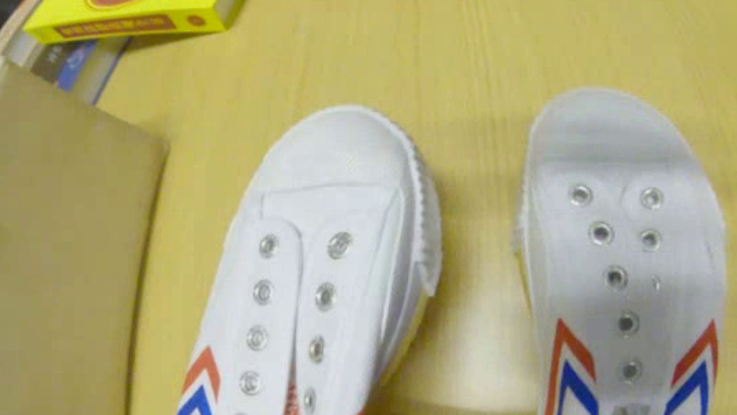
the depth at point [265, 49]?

32.8 cm.

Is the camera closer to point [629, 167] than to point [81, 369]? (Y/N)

Y.

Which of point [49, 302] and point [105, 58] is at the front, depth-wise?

Point [49, 302].

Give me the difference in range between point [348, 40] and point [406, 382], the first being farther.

10.2 cm.

